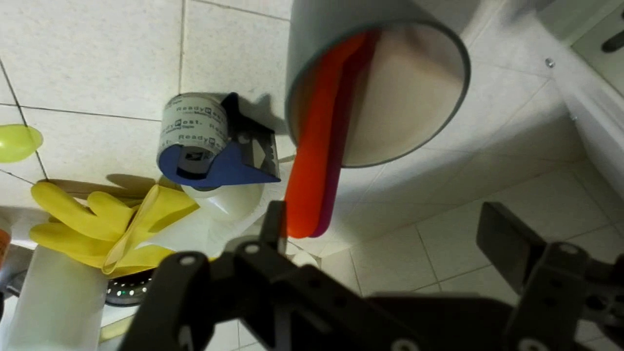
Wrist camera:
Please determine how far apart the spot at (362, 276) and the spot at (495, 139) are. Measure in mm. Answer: The 3D distance between the spot at (362, 276) and the spot at (495, 139) comes to 268 millimetres.
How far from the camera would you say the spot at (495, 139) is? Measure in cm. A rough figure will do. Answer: The spot at (495, 139) has a depth from the camera of 40 centimetres.
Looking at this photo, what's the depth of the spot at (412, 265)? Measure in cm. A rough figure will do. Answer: The range from the camera to the spot at (412, 265) is 51 centimetres.
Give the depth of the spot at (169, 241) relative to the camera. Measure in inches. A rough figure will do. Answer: Measured from the camera, the spot at (169, 241) is 13 inches away.
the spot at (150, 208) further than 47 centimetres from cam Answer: no
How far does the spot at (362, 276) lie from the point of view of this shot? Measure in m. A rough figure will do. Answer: From the viewpoint of this photo, the spot at (362, 276) is 0.53 metres away.
